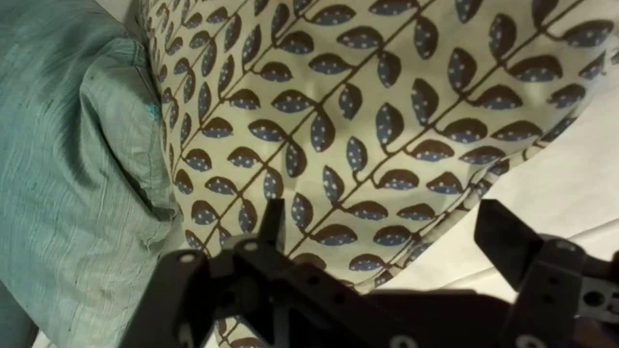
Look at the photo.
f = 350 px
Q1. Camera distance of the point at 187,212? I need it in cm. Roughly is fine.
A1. 21 cm

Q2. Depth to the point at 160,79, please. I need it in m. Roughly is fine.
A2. 0.25 m

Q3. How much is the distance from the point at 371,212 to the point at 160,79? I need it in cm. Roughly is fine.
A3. 18 cm

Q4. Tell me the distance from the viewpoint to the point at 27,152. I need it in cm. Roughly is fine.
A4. 30 cm

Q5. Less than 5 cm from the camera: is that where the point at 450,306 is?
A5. nope

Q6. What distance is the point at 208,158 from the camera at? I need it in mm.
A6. 200 mm

